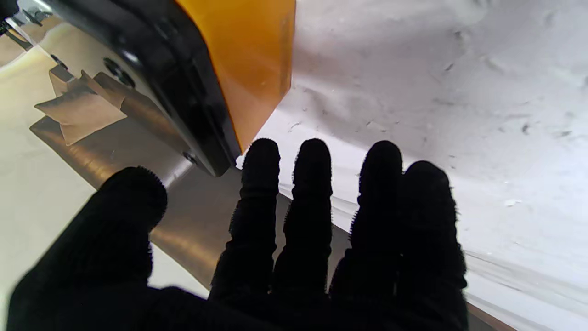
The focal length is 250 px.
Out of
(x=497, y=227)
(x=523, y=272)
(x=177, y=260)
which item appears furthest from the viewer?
(x=177, y=260)

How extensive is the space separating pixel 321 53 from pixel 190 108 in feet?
0.280

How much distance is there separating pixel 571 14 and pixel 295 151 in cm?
20.5

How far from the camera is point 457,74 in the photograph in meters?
0.105

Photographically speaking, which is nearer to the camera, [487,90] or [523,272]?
[487,90]

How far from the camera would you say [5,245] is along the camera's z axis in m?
0.413

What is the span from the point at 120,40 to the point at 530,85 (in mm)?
137

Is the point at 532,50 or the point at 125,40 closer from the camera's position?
the point at 125,40

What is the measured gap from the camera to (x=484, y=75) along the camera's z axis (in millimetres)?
100

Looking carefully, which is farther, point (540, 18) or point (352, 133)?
point (352, 133)

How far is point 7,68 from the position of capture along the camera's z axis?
650mm

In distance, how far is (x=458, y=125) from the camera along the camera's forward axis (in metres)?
0.126

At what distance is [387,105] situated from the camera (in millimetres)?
141

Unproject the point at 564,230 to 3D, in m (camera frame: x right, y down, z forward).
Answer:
(0.156, 0.035, 0.141)

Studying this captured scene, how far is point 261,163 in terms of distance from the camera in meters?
0.111

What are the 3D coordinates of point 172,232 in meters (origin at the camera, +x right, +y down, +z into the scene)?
(-0.196, 0.103, 0.412)

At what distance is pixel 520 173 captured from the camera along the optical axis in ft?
0.418

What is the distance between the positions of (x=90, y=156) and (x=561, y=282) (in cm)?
69.5

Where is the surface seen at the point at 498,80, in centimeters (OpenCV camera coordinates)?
(8.2, -3.6, 9.8)

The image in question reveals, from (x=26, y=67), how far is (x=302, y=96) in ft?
2.909

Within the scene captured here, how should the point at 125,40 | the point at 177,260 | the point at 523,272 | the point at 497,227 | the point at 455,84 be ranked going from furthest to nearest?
the point at 177,260 → the point at 523,272 → the point at 497,227 → the point at 455,84 → the point at 125,40

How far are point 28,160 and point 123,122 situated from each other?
0.193m

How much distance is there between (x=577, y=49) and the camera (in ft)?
0.254
